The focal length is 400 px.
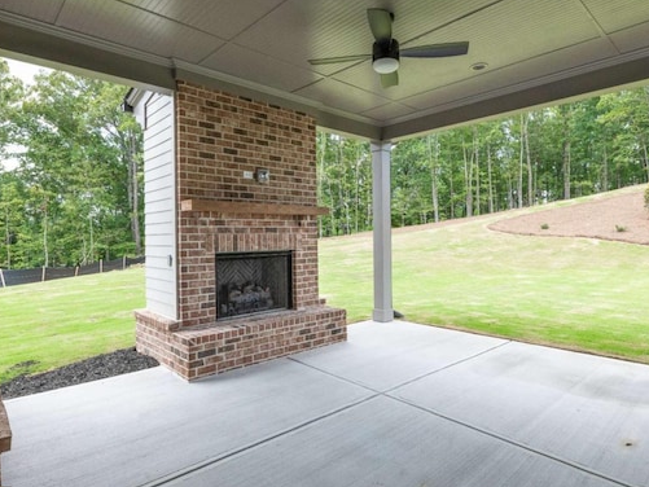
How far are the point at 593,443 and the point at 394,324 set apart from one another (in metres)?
3.66

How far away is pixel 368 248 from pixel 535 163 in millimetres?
13344

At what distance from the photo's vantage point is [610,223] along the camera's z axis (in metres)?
14.7

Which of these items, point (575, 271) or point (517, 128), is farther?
point (517, 128)

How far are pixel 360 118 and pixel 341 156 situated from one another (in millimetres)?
16512

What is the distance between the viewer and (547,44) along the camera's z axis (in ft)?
11.5

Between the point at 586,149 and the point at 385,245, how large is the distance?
22199 millimetres

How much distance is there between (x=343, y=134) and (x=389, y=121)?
0.75 meters

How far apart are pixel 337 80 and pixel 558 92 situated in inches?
95.5

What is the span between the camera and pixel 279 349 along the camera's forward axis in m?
4.58

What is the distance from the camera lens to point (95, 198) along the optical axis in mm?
15320

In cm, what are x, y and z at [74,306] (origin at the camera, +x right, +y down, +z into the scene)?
(-497, 125, 818)

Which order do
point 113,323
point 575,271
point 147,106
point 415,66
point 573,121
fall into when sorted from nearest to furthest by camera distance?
point 415,66
point 147,106
point 113,323
point 575,271
point 573,121

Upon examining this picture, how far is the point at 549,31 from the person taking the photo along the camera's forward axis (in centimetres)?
327

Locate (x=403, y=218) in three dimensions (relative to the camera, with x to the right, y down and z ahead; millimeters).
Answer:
(4689, -1483, 23042)

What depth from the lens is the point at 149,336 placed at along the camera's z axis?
15.0ft

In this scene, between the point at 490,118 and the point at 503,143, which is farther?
the point at 503,143

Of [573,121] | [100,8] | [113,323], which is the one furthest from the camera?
[573,121]

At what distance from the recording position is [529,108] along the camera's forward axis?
14.6ft

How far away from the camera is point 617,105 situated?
2003cm

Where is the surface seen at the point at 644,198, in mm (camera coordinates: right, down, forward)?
(12014, -1672, 14242)

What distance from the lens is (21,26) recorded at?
3222mm

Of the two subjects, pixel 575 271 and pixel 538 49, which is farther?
pixel 575 271
